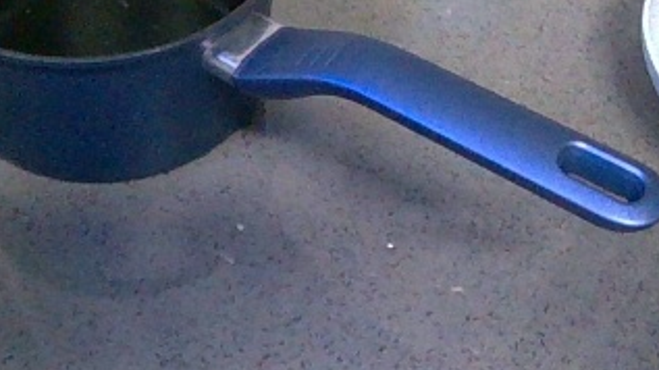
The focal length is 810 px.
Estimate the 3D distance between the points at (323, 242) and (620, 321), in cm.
13.1
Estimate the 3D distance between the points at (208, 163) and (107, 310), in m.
0.088
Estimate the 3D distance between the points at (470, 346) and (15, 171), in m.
0.222
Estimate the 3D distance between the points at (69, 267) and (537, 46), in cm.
28.6
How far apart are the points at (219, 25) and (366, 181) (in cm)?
10.9
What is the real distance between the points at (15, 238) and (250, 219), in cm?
10.7
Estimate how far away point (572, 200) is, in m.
0.266
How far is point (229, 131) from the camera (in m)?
0.391
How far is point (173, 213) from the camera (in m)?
0.372
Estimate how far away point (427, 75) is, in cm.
29.9
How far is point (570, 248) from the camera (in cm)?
37.3
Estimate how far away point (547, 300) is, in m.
0.354
